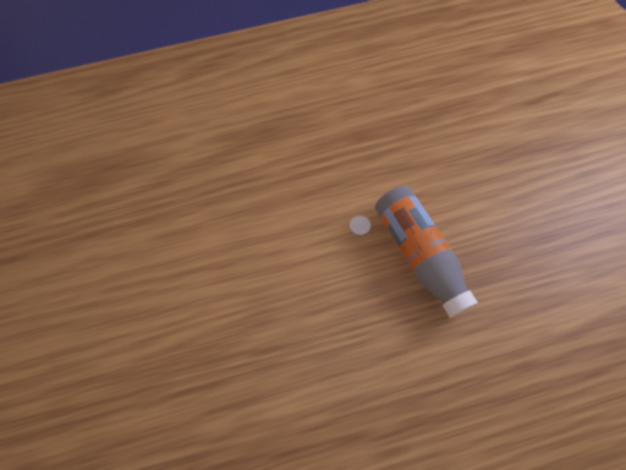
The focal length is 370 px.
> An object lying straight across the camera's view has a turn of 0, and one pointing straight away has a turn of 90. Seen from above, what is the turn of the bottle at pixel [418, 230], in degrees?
66°.
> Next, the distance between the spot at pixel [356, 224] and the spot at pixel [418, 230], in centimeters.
7.9 centimetres.
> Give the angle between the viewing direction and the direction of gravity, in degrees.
26°.
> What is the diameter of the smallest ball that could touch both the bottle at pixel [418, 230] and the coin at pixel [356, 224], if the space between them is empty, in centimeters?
1.4 centimetres.
